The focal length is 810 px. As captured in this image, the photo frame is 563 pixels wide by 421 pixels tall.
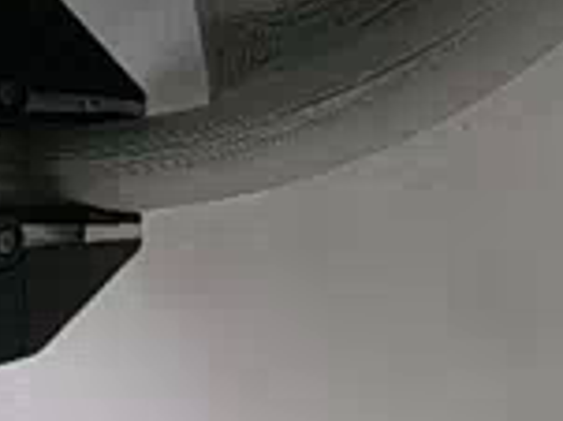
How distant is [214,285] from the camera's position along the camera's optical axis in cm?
19.5

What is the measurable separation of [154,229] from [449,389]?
0.08m

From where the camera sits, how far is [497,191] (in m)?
0.18

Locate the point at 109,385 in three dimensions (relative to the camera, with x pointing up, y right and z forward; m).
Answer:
(-0.040, -0.038, 0.202)

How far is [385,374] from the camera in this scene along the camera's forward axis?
0.18 m

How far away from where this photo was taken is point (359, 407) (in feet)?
0.61

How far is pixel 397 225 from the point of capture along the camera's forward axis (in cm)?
18.4

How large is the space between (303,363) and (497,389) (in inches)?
1.76

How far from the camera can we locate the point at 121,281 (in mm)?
201

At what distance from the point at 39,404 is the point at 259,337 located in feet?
0.18

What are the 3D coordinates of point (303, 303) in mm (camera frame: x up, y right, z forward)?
(-21, 6, 190)

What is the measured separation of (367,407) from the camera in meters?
0.19

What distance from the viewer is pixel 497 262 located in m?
0.18

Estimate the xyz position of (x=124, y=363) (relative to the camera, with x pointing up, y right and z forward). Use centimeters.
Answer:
(-3.5, -3.5, 20.1)

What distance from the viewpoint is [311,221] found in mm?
189
